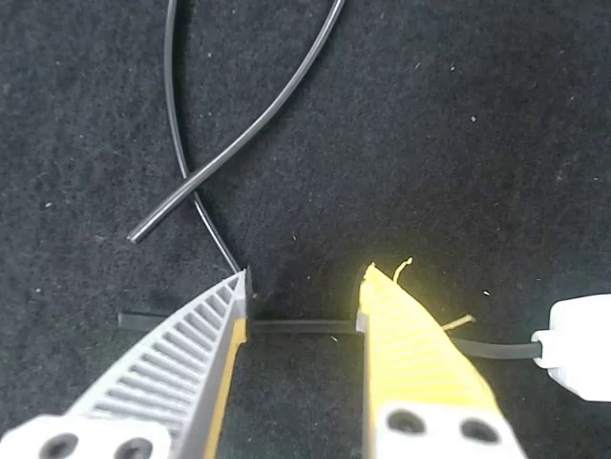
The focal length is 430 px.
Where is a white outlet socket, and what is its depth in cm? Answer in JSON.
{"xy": [582, 349], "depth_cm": 13.7}
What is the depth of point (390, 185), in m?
0.143
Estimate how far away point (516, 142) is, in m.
0.144
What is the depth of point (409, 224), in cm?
14.4
